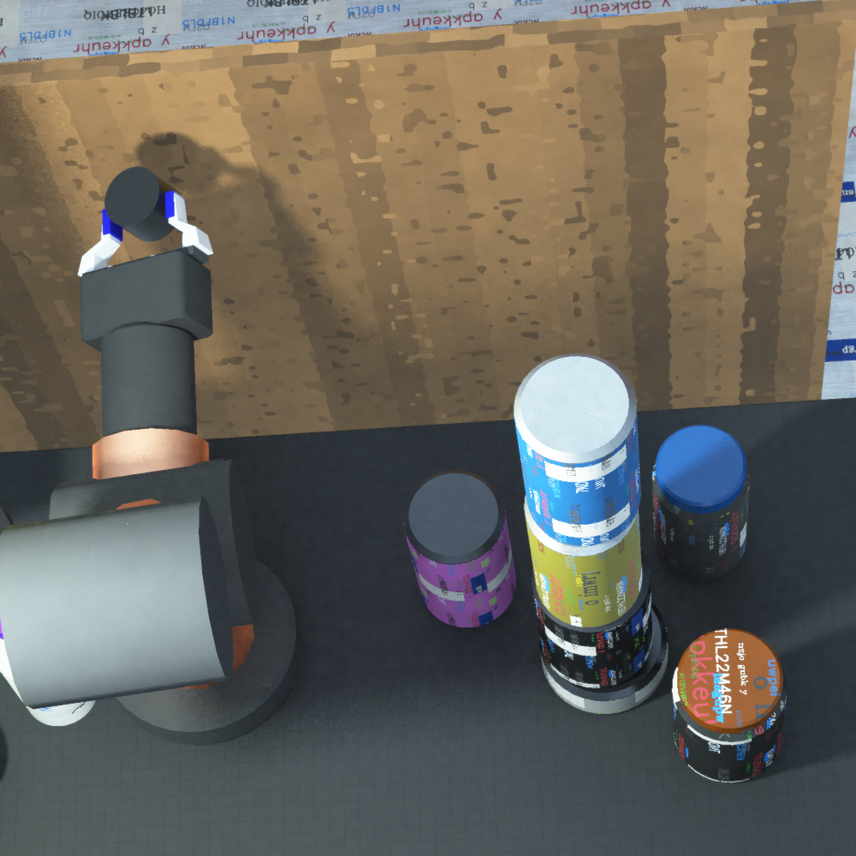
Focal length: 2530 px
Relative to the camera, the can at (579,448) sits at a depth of 1.3 metres.
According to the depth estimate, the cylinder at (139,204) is 1.7 metres from the camera.
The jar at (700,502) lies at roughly 1.6 metres from the camera.
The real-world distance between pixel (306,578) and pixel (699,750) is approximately 0.3 metres.
